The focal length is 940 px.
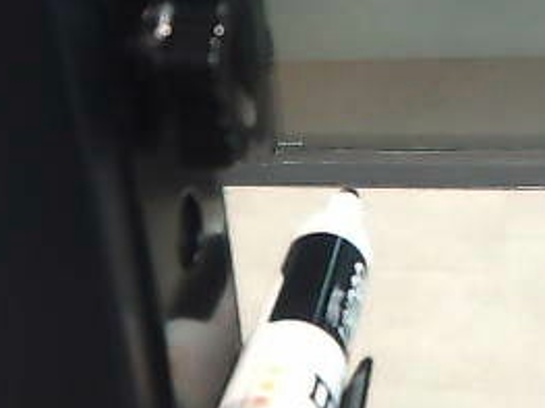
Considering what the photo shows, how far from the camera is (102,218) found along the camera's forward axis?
0.088 m

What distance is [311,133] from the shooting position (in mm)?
1877

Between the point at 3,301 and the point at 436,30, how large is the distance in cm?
169.5

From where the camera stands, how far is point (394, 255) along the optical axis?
1649mm

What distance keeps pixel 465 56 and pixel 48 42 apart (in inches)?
67.84

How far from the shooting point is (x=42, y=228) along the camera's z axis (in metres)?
0.088

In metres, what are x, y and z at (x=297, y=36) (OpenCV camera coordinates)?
(0.047, -0.320, 1.778)

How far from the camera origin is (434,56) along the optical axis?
1.749 metres

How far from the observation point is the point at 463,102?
1.784m

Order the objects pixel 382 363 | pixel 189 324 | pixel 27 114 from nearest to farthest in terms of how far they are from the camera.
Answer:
pixel 27 114 < pixel 189 324 < pixel 382 363

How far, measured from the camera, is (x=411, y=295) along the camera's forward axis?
154.0 centimetres

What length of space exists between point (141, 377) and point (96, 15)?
0.124 ft

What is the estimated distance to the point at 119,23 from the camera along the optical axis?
84mm

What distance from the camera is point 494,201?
1774 mm

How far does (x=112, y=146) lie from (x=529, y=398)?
4.297 feet

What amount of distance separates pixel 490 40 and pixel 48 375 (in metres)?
1.702

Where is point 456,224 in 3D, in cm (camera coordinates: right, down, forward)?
(33.9, 3.8, 172.0)

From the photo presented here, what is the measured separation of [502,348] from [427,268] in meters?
0.240

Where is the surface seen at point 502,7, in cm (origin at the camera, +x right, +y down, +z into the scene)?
(41.8, -35.8, 167.9)

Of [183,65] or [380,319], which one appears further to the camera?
[380,319]

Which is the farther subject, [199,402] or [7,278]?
[199,402]

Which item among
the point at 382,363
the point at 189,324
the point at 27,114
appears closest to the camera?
the point at 27,114
